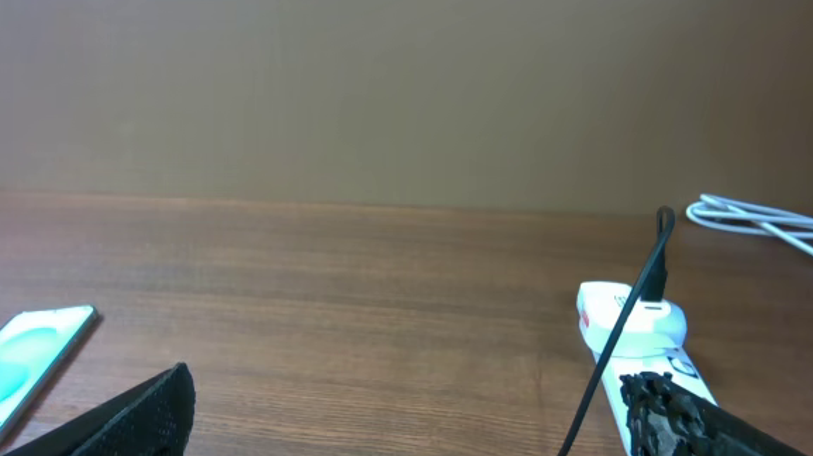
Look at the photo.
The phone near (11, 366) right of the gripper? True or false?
false
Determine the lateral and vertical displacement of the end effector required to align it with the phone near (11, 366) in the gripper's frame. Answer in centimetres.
30.8 left, 17.1 down
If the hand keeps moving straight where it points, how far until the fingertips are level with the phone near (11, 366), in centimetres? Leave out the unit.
19.6
